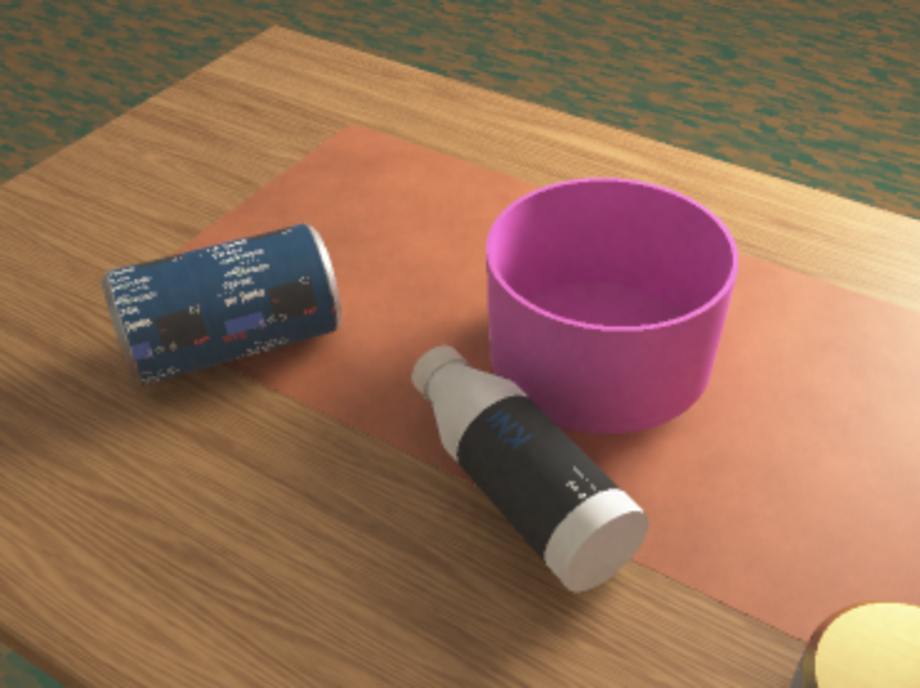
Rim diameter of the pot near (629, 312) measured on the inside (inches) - 5.1 inches
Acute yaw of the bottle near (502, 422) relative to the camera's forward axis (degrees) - 32 deg
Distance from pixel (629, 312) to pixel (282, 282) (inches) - 8.3 inches
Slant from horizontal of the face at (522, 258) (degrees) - 89 deg
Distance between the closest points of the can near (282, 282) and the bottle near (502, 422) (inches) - 2.6 inches
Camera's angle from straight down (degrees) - 48 deg
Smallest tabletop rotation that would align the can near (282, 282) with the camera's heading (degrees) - 69 deg
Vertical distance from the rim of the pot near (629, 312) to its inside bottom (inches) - 2.9 inches
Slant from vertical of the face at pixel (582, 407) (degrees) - 2 deg
